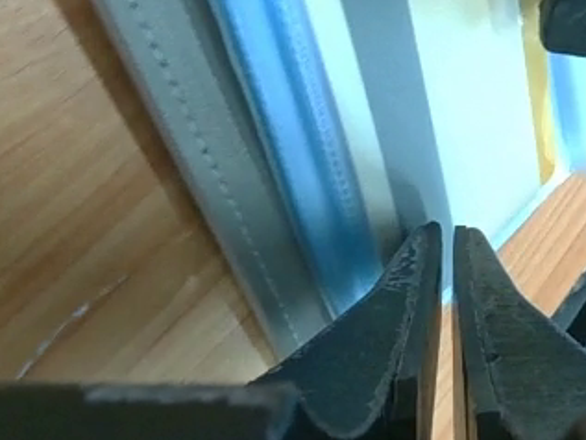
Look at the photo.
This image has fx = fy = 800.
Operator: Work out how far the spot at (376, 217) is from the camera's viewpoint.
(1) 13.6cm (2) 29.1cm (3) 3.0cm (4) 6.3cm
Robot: 1
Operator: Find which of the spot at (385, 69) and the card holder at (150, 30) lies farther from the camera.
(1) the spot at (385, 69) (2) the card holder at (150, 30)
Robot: 1
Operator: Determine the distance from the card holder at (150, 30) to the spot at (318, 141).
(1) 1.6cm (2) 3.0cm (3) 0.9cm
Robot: 2
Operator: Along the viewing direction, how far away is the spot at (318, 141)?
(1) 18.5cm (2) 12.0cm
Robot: 2
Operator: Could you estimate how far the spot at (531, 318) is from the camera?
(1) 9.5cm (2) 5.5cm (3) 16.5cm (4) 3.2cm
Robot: 1
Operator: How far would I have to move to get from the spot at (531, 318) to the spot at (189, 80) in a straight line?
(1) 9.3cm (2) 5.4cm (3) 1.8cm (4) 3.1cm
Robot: 2
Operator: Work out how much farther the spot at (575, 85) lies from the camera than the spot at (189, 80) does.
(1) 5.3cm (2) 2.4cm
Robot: 1
